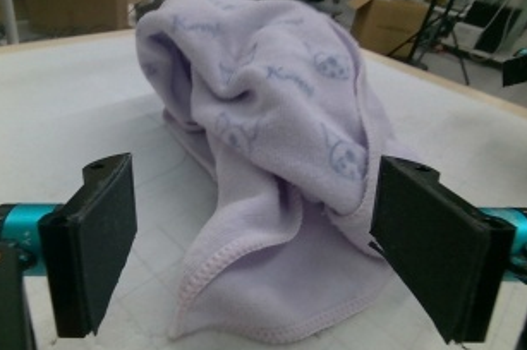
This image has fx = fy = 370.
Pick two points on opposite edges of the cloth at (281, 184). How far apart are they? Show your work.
Physical size ≈ 17.8 cm
Endpoints: (260, 0), (300, 338)
Apparent size = sqrt((300 - 260)^2 + (338 - 0)^2) = 340 px
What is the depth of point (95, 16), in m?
2.088
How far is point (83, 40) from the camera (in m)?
0.411
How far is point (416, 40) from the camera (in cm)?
246.3
